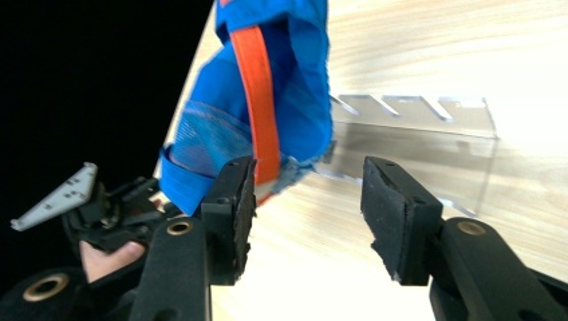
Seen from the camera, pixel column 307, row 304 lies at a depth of 28.9cm.
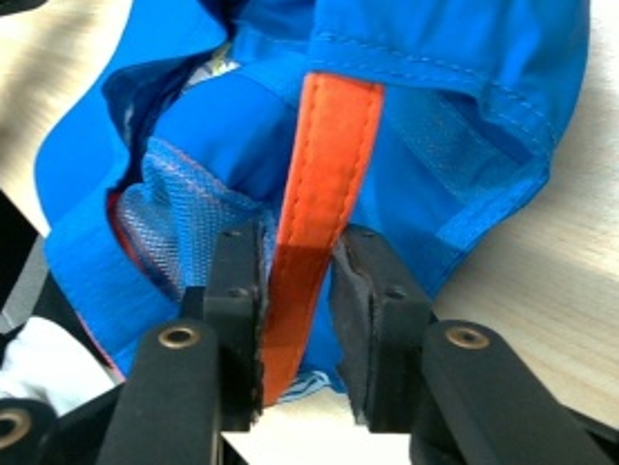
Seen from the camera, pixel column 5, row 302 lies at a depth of 156.9cm.
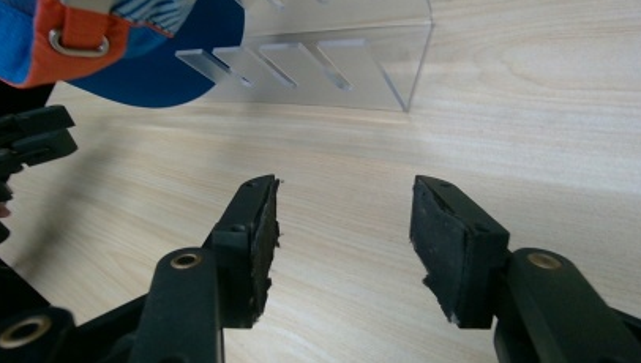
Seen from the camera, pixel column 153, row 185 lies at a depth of 30.9cm.
